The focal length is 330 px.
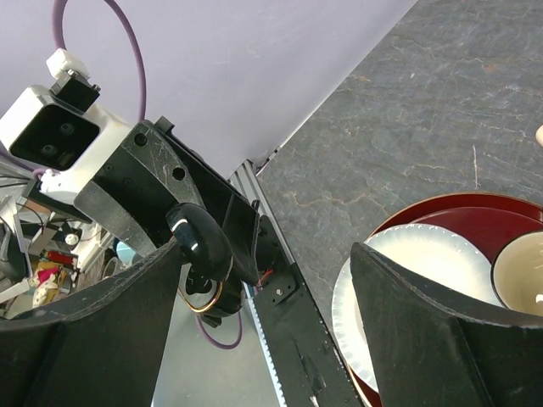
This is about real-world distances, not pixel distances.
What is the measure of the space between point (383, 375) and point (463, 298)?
0.137 feet

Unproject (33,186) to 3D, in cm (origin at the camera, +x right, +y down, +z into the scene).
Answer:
(-33.0, -2.4, 45.7)

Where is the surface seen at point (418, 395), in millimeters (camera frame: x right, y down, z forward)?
(38, 49, 83)

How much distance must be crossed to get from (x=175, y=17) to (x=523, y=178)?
628mm

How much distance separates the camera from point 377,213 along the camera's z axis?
529mm

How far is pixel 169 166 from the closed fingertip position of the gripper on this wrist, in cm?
9.2

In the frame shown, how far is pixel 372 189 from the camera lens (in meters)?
0.556

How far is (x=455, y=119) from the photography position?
0.500 meters

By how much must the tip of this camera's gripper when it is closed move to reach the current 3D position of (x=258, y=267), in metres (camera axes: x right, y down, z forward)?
(-0.020, 0.099, 0.477)

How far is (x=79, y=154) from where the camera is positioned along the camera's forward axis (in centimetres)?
22.2

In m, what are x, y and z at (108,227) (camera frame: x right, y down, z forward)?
(-0.101, 0.015, 0.206)

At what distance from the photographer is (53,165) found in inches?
8.41

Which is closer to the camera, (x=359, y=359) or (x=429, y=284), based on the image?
(x=429, y=284)

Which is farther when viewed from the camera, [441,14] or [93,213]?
[441,14]

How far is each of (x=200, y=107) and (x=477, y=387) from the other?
75.8 cm

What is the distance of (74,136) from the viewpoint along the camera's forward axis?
0.212 meters

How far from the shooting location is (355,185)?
23.03 inches

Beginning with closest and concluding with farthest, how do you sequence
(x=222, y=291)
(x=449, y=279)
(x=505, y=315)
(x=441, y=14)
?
1. (x=505, y=315)
2. (x=222, y=291)
3. (x=449, y=279)
4. (x=441, y=14)

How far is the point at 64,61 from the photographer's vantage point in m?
0.205

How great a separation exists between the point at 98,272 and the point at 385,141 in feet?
4.365

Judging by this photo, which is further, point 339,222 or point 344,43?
point 344,43

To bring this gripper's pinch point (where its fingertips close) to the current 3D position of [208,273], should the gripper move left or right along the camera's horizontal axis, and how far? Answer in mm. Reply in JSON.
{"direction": "left", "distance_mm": 26}

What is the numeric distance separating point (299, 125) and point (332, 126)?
130 millimetres

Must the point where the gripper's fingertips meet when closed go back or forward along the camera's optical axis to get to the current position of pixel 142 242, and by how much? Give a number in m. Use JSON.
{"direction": "forward", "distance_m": 0.052}

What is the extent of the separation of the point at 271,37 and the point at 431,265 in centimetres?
55.3

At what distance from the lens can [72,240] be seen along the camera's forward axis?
52.60 inches

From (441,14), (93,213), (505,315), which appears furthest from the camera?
(441,14)
